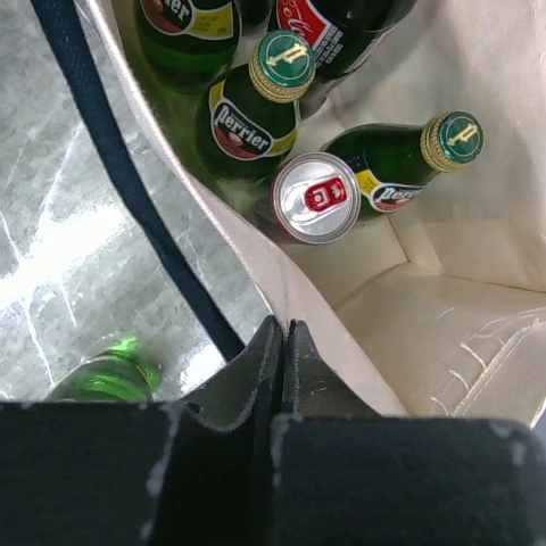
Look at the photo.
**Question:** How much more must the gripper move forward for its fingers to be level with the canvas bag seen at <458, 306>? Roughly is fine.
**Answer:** 7 cm

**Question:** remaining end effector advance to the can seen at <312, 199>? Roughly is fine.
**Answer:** 11 cm

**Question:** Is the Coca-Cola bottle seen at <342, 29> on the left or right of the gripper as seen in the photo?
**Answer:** right

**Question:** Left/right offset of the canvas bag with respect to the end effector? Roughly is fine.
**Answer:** right: 9 cm

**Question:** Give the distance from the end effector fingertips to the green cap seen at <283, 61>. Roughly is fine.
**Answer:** 12 cm

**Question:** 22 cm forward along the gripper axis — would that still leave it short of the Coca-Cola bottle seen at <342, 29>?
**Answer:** no

